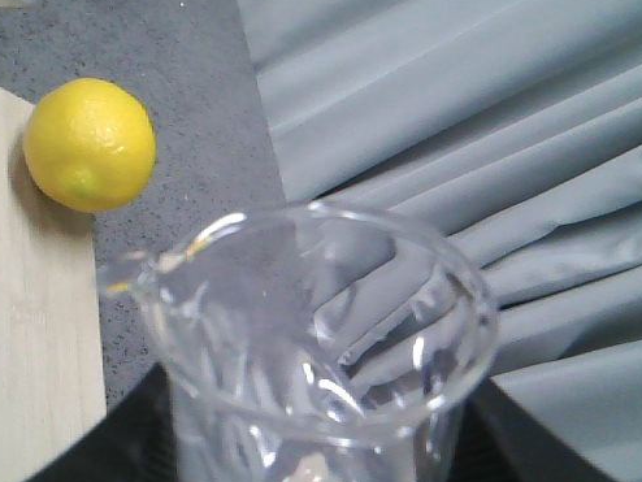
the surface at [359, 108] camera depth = 68.4 cm
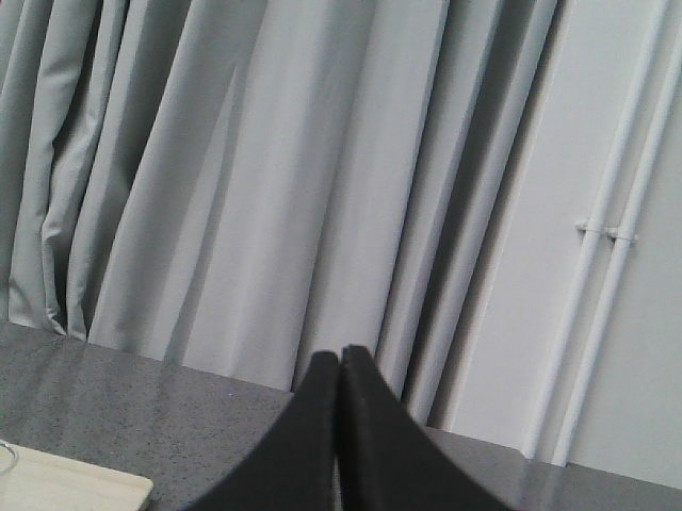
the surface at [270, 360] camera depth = 75.0 cm
